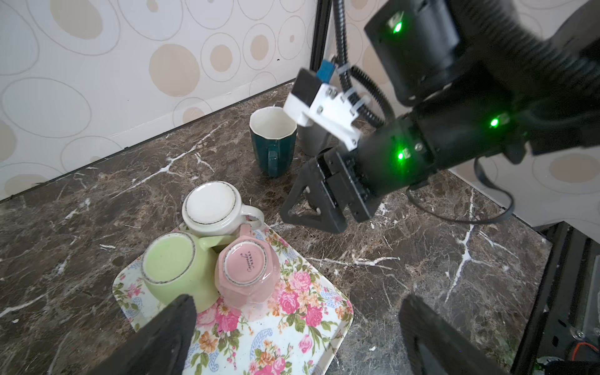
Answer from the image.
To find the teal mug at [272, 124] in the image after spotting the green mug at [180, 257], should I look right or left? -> right
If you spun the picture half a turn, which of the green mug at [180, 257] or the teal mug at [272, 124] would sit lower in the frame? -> the teal mug
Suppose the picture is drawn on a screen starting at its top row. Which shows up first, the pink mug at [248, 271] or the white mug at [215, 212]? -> the white mug
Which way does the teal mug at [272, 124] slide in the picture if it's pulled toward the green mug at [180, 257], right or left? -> left
